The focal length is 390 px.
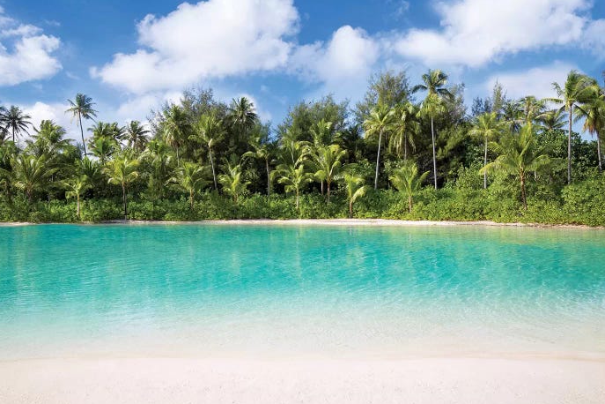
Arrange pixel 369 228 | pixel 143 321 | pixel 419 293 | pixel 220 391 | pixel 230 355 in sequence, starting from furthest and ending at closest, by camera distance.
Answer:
pixel 369 228 → pixel 419 293 → pixel 143 321 → pixel 230 355 → pixel 220 391

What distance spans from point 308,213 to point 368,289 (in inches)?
904

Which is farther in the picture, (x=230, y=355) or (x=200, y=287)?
(x=200, y=287)

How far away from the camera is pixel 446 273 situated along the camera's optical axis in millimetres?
10577

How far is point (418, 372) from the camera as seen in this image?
175 inches

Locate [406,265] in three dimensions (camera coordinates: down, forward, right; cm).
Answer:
(192, 1184, 316)

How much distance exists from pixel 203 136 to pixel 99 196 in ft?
35.1

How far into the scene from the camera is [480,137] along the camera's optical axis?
1306 inches

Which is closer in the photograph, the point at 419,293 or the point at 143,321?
the point at 143,321

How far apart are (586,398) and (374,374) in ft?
6.72

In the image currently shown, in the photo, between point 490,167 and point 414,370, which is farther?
point 490,167

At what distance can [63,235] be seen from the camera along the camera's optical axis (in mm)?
22050

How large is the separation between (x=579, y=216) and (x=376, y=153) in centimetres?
1905

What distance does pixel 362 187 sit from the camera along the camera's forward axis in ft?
98.9

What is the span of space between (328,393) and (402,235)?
17.0m

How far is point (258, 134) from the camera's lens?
125 feet

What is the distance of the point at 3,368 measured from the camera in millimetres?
4639

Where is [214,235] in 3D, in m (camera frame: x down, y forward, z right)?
(1.87, 21.95, -4.97)

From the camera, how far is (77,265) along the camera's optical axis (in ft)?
40.7

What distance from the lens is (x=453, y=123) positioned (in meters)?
39.9

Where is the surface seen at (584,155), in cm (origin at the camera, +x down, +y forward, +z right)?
(-390, 3293, 2380)

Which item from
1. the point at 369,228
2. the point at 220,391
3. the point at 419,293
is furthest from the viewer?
the point at 369,228

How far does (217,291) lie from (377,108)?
1100 inches
